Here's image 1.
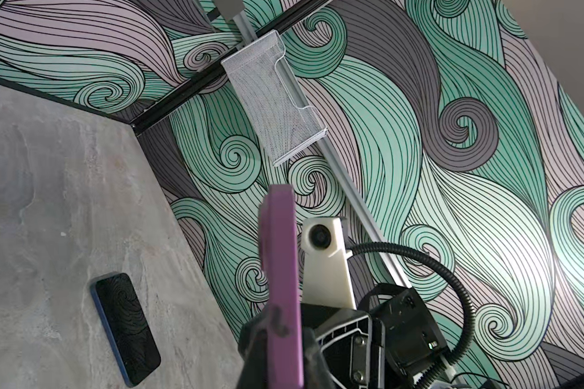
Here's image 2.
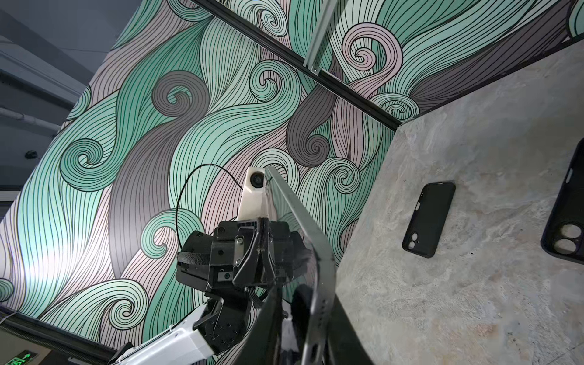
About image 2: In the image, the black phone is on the right.
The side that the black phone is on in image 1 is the left.
